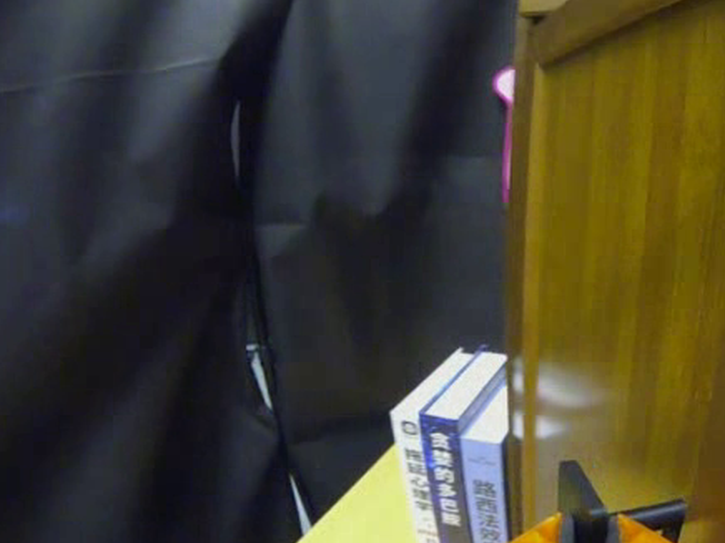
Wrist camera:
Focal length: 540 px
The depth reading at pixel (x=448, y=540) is 47.2 centimetres.
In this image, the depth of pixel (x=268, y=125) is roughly 64.1 centimetres.
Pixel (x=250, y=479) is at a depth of 74.0 centimetres.
